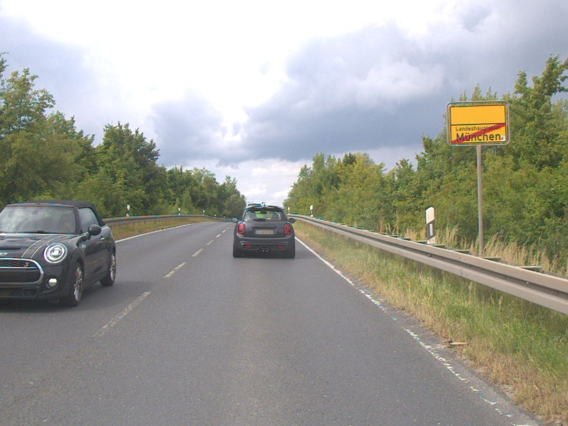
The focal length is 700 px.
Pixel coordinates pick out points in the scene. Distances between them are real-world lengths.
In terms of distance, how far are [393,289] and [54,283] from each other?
5.20 m

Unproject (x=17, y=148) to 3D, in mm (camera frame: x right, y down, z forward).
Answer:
(-11978, -2748, 31361)

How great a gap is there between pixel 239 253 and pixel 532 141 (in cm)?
859

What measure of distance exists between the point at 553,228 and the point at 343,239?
1014 centimetres

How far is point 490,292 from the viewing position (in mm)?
9239

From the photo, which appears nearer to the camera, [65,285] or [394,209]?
[65,285]

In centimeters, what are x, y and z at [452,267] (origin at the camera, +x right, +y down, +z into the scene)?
(239, 73, 1011)

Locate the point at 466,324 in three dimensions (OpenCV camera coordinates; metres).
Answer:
(2.07, 1.21, 8.10)

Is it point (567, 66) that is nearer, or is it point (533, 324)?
point (533, 324)

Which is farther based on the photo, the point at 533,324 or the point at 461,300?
the point at 461,300

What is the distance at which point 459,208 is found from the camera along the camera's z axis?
16593 mm

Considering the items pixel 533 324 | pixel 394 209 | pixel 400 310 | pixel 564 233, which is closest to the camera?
pixel 533 324

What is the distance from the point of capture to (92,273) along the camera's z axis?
1067 cm

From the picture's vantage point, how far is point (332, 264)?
17383 millimetres

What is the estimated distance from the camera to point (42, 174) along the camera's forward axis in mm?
34439

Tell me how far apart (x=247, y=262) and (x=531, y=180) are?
718cm

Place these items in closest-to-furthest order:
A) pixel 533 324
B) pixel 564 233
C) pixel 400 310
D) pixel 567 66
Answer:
pixel 533 324 < pixel 400 310 < pixel 564 233 < pixel 567 66

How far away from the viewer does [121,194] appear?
1784 inches

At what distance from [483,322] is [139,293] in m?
5.76

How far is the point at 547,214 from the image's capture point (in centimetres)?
1594

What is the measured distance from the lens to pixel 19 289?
1012 centimetres

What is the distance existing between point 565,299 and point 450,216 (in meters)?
11.6

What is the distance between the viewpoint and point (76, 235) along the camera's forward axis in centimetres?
1078
